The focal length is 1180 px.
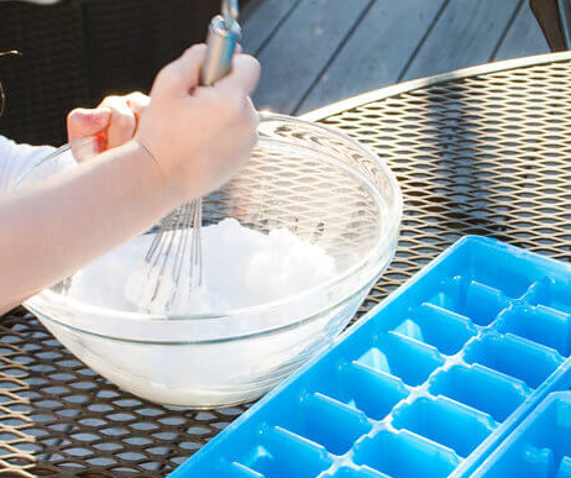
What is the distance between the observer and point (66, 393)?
0.82 meters

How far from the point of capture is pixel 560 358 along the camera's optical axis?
2.55 ft

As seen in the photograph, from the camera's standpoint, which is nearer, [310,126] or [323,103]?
[310,126]

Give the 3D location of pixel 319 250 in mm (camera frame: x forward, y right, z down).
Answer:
(874, 24, 8)

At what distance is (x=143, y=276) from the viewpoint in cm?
84

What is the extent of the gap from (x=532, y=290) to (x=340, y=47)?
197 centimetres

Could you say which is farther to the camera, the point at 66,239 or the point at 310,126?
the point at 310,126

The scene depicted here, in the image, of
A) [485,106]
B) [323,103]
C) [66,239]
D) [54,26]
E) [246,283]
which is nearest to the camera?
[66,239]

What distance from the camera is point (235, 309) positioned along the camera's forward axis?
738 mm

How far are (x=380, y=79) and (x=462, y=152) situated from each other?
63.0 inches

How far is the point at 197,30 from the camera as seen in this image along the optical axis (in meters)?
2.57

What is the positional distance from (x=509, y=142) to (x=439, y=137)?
6 cm

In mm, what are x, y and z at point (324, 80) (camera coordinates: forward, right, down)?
(2629, 84, -349)

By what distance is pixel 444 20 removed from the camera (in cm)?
283

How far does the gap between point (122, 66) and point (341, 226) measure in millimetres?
1462

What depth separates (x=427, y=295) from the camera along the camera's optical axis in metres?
0.84

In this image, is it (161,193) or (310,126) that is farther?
(310,126)

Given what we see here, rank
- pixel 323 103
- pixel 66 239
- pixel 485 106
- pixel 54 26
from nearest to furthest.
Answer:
pixel 66 239 → pixel 485 106 → pixel 54 26 → pixel 323 103

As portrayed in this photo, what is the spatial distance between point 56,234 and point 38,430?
157 millimetres

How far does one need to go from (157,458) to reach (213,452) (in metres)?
0.07

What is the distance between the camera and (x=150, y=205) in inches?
29.0

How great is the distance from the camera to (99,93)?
223cm

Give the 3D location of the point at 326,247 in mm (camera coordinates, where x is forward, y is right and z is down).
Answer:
(891, 30, 6)
